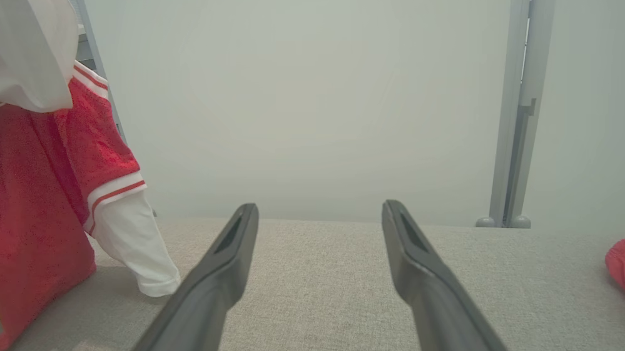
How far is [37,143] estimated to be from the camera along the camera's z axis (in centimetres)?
28.4

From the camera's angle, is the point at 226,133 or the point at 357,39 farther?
the point at 226,133

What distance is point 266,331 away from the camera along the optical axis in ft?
0.89

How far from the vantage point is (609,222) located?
2.062 feet

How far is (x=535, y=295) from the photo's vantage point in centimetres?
28.6

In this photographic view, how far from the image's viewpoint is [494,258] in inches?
13.75

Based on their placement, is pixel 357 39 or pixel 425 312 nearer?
pixel 425 312

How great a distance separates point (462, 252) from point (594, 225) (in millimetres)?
498

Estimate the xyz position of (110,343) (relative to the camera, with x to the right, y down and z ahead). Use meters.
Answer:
(-0.185, 0.154, 0.274)

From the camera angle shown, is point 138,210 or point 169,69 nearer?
point 138,210

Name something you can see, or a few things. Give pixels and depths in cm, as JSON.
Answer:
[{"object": "jersey", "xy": [28, 183], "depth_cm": 28.2}]

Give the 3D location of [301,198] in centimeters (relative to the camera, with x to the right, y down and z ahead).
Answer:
(-2.9, 6.1, 79.6)

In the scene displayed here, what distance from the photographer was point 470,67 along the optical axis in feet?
1.97

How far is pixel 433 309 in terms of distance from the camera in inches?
2.63

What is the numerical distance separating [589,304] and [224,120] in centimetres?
73.8

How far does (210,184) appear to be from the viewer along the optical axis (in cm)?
85.5

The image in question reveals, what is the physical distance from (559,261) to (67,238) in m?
0.54

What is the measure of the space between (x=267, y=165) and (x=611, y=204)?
76.2 centimetres
